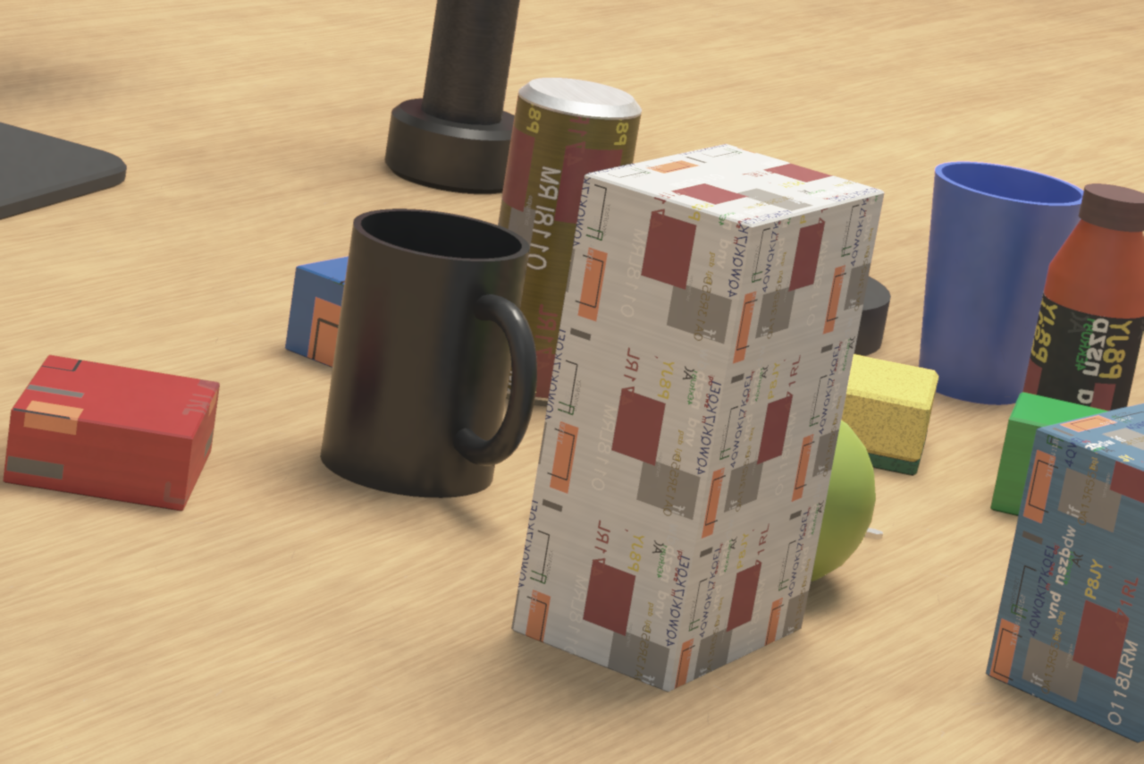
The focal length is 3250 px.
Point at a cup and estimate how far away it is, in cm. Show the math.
Location: (989, 275)
Edge pixels: (985, 404), (1010, 166)
Size in the image = sqrt((1010 - 985)^2 + (404 - 166)^2) = 239 px
Physical size ≈ 11.6 cm
Distance = focal length * physical size / size in the image = 3250 * 11.6 / 239 = 157.7 cm
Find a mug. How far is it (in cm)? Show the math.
Location: (429, 354)
Edge pixels: (417, 496), (457, 214)
Size in the image = sqrt((457 - 417)^2 + (496 - 214)^2) = 285 px
Physical size ≈ 11.7 cm
Distance = focal length * physical size / size in the image = 3250 * 11.7 / 285 = 133.4 cm
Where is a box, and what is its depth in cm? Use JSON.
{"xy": [112, 432], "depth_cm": 119.9}
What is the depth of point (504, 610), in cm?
116.3
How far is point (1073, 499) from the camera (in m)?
1.142
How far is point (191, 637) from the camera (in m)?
1.095
